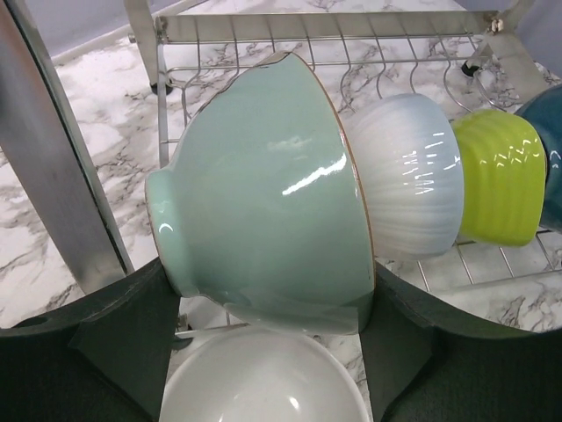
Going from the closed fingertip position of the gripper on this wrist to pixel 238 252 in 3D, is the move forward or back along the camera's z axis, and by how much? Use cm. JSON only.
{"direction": "back", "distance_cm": 4.5}

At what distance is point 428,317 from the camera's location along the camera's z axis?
0.08 meters

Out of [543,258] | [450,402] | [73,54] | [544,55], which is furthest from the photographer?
[544,55]

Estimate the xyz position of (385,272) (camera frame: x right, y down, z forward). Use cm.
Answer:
(3.4, 1.9, 11.6)

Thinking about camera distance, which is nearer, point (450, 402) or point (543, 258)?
point (450, 402)

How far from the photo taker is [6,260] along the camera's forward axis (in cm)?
28.8

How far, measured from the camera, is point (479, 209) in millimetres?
232

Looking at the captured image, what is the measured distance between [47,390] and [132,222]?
0.27 metres

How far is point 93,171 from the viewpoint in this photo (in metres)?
0.11

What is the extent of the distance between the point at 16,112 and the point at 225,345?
0.510ft

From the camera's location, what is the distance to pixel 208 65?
0.40 m

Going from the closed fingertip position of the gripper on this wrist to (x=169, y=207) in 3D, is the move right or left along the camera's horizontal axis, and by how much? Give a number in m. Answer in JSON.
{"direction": "left", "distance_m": 0.031}

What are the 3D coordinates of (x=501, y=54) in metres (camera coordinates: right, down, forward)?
(0.246, -0.182, 0.383)

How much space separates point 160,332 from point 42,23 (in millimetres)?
410

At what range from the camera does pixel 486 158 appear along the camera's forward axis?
0.745 feet

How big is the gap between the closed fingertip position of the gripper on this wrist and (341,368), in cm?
9.0

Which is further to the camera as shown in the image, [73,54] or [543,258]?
[73,54]

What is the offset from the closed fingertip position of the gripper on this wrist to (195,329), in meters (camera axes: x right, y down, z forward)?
(-0.066, 0.074, 0.132)

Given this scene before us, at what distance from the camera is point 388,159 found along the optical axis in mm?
197

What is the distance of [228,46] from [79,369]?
0.42m

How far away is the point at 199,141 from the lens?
0.368ft

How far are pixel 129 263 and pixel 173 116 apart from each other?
26.2cm

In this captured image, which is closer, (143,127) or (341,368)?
(341,368)

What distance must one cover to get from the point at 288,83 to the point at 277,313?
72 mm

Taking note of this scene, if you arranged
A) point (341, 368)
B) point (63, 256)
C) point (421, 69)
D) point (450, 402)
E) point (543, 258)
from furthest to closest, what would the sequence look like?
1. point (421, 69)
2. point (543, 258)
3. point (341, 368)
4. point (63, 256)
5. point (450, 402)

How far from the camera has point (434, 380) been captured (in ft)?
0.22

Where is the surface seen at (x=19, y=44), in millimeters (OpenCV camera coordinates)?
(-65, -42, 84)
